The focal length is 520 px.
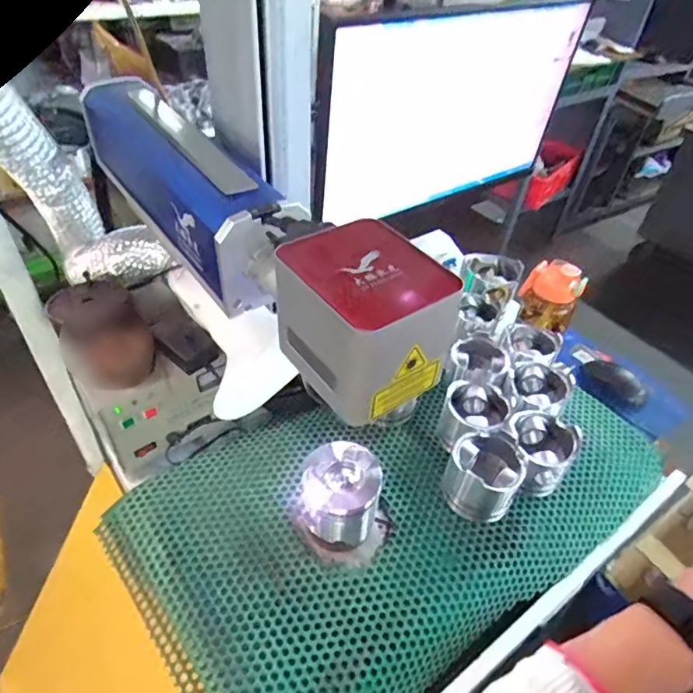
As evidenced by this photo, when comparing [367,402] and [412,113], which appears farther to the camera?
[412,113]

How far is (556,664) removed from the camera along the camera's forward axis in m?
0.371

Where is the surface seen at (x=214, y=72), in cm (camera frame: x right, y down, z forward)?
(-15.7, -32.5, 61.3)

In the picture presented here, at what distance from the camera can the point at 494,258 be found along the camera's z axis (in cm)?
104.3

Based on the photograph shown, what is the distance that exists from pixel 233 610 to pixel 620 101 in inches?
103.89

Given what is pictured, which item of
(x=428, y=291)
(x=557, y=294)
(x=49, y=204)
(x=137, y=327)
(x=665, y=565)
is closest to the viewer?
(x=428, y=291)

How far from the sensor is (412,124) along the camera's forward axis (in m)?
1.310

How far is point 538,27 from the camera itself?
0.812m

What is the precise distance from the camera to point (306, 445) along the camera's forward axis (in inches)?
29.31

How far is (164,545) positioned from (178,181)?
0.428 meters

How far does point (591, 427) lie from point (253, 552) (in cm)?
55.6

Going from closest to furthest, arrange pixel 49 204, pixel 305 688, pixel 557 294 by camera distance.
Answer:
pixel 305 688 < pixel 49 204 < pixel 557 294

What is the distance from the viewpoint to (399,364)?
0.377m

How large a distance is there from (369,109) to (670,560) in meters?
1.322

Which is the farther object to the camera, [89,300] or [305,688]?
[89,300]

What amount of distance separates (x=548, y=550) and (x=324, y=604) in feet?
1.020

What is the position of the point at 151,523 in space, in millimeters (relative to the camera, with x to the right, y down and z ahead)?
(-246, 223, 651)

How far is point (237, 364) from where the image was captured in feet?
2.077

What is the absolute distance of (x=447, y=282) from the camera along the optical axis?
0.378 metres

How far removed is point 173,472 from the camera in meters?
0.719

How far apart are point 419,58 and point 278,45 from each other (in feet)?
2.301

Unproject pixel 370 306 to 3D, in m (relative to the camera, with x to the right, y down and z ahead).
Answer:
(0.016, -0.027, 0.351)

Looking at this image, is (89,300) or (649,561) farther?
(649,561)
